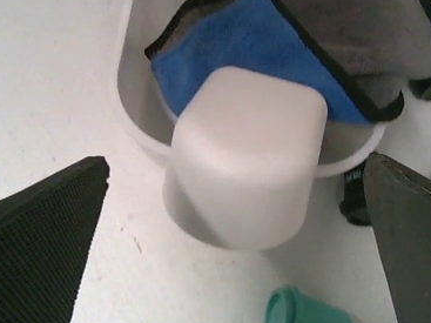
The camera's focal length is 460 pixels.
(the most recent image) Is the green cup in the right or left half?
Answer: right
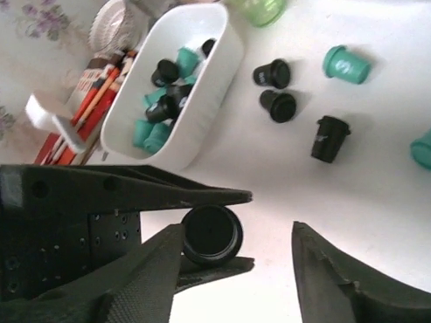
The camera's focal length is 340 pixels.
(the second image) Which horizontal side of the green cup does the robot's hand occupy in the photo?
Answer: left
